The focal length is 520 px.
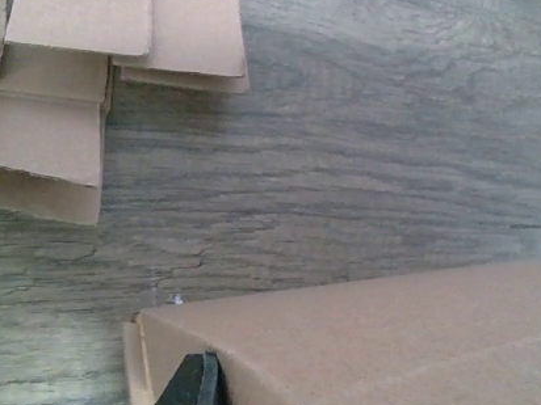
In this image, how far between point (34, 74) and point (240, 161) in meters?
0.10

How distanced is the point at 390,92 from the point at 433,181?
2.10 inches

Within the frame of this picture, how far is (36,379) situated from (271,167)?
0.441 ft

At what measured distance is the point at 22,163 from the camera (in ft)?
0.53

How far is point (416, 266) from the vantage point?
0.858 feet

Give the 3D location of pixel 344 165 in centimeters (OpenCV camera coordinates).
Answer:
(3.6, -1.8, 26.1)

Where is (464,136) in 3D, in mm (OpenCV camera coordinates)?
(108, -37, 297)

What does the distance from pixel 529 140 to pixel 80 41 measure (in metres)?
0.26

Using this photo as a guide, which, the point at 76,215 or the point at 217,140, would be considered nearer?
the point at 76,215

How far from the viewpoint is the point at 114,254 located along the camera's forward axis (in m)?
0.21

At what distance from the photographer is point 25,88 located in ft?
0.66

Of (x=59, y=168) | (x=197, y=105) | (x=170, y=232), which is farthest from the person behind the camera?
(x=197, y=105)

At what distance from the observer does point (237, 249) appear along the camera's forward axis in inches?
8.95

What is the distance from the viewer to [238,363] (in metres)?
0.08

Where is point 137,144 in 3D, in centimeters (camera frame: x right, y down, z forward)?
(-5.9, -2.5, 22.2)

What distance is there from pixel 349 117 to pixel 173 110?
93 mm

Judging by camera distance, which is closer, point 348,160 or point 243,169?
point 243,169

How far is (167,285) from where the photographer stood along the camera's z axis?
0.21 meters

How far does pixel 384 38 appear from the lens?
294 mm

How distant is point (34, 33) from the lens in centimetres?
19.1

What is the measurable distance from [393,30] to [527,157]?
108mm

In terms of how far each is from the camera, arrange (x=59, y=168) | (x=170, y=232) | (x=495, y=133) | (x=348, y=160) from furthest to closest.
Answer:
1. (x=495, y=133)
2. (x=348, y=160)
3. (x=170, y=232)
4. (x=59, y=168)

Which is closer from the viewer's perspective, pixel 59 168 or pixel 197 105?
pixel 59 168
